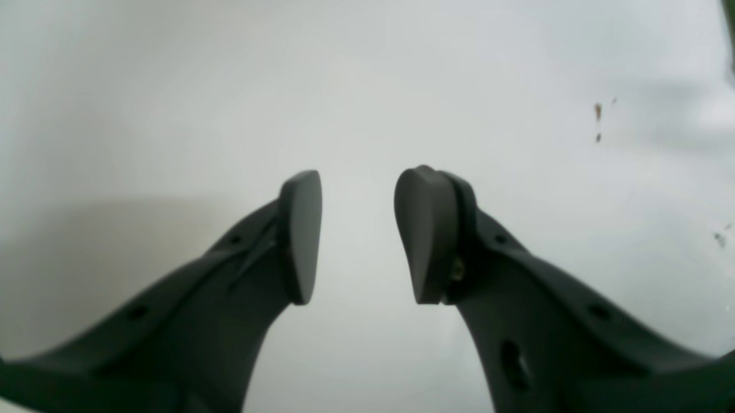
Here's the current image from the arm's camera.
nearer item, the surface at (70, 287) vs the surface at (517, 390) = surface at (517, 390)
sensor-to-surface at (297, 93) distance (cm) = 19.0
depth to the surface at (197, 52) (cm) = 18.9
